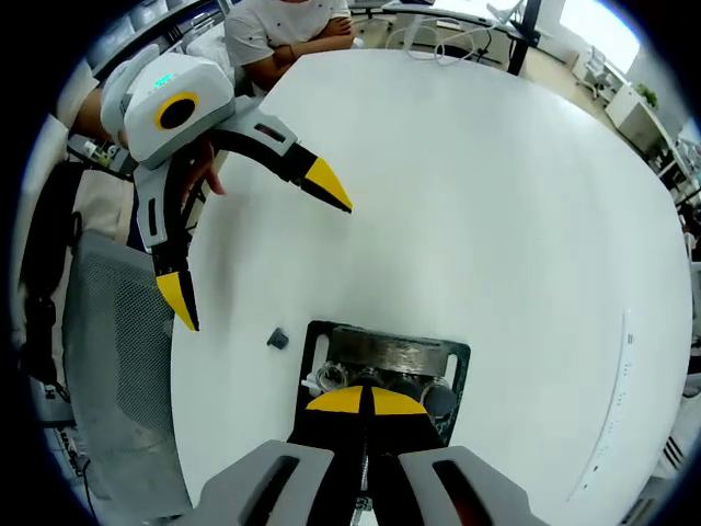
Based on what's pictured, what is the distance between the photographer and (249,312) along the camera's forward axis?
205mm

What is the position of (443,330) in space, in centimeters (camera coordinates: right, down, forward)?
(6.8, 4.4, 18.4)

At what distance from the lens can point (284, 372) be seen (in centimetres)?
19.0

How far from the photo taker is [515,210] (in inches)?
7.86

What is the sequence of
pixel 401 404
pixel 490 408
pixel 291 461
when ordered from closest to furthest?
1. pixel 291 461
2. pixel 401 404
3. pixel 490 408

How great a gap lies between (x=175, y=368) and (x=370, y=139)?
361mm

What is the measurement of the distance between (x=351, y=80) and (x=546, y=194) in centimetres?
32.6

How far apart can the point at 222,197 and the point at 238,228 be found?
5.9 centimetres

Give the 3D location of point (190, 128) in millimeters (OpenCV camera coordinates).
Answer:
(-111, -96, 95)

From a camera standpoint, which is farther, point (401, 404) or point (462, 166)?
point (462, 166)

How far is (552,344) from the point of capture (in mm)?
167

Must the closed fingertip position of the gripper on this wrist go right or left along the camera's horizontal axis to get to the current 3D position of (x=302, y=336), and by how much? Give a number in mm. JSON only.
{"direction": "left", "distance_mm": 56}

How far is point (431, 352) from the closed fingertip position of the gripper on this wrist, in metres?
0.044

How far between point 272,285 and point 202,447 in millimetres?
234

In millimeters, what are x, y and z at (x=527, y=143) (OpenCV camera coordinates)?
(226, -185, 218)

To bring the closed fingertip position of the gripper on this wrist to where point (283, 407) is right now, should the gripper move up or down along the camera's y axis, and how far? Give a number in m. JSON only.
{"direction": "down", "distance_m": 0.058}

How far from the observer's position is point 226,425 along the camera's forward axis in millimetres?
182

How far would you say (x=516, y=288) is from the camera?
0.184 metres

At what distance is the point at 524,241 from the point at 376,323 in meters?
0.169

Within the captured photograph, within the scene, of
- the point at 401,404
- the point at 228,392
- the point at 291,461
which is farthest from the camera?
the point at 228,392

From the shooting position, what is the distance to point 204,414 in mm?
186

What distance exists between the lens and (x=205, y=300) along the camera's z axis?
0.213 metres

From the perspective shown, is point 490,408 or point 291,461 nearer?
point 291,461

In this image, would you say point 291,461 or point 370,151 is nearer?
point 291,461

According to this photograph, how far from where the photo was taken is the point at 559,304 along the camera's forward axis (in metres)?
0.174

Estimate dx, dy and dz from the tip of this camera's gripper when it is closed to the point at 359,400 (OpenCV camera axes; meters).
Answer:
(-0.005, -0.010, -0.036)

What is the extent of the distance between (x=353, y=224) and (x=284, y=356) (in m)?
0.137
